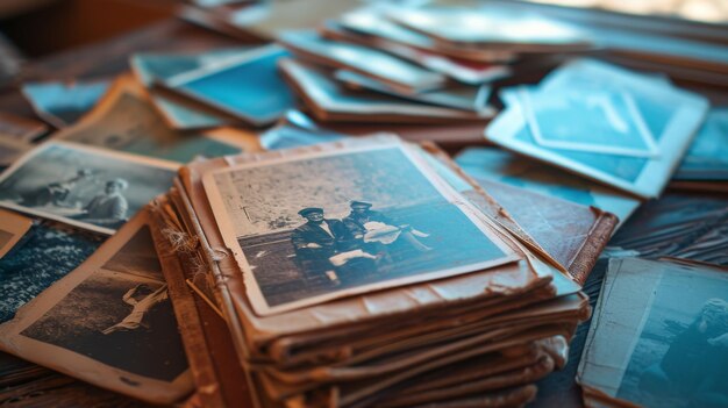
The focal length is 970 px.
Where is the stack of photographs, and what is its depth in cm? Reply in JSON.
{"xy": [601, 124], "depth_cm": 55.7}
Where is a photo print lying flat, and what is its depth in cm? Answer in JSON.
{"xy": [345, 226], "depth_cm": 40.9}
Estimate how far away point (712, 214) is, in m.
0.497
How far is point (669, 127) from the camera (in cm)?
56.0
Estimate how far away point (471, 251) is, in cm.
39.1
